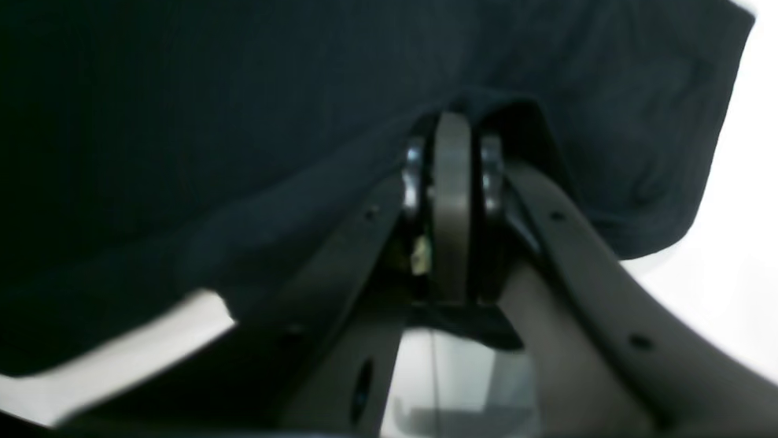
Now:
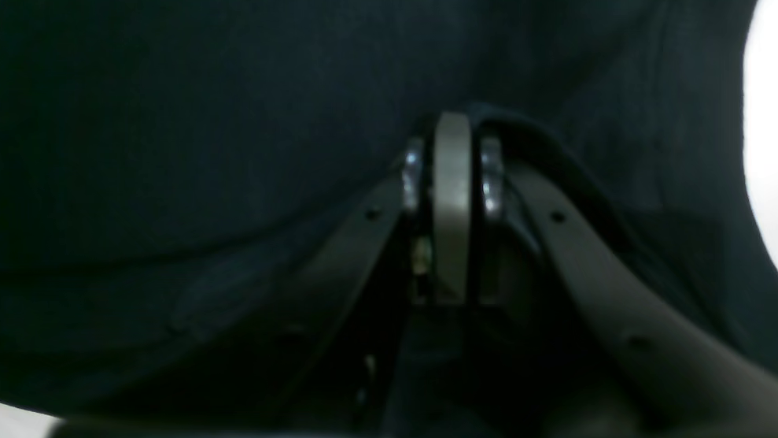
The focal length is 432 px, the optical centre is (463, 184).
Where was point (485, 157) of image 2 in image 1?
on the gripper
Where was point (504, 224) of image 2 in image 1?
on the gripper
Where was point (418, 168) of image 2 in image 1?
on the gripper
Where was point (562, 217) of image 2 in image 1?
on the gripper
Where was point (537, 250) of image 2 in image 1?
on the gripper
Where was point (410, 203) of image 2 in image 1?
on the gripper
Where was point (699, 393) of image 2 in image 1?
on the gripper
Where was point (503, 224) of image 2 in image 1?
on the gripper
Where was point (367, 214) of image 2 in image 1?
on the gripper
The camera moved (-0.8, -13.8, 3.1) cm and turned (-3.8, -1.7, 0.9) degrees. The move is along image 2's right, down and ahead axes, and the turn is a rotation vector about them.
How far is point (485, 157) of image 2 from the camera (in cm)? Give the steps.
In image 1: it moves with the camera, so can't triangulate
Depth ≈ 9.8 cm
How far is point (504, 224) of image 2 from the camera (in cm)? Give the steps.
In image 1: it moves with the camera, so can't triangulate
Depth ≈ 8.8 cm
